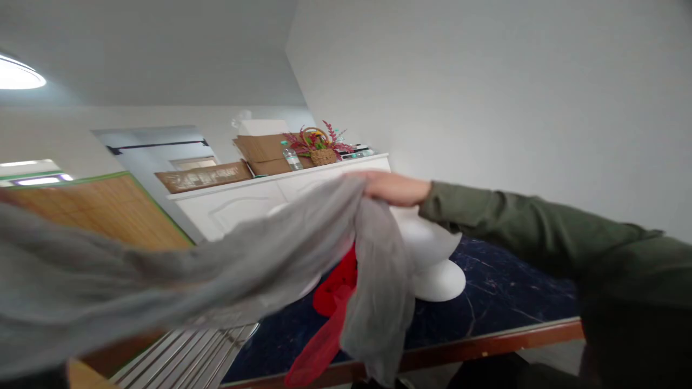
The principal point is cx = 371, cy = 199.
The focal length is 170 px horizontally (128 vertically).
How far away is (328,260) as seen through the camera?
0.158 meters

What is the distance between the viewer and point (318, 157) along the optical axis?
987 millimetres

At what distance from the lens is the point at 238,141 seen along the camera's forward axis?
35.52 inches

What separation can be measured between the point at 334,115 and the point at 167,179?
4.695ft

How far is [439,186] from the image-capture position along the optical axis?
0.192 m

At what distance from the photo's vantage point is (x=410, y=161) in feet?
4.437

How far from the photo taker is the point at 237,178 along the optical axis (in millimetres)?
836

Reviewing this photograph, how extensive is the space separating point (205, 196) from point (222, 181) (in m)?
0.113

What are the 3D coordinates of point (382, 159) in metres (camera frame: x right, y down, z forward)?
(0.080, -0.398, 1.277)

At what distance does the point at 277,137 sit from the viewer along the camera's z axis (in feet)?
3.156

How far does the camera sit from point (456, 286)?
38.8 centimetres

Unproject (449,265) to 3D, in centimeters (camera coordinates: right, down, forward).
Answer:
(20.2, 22.5, 44.1)

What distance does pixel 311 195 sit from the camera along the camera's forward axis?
17.8cm

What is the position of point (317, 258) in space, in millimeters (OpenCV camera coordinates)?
(-48, 68, 149)
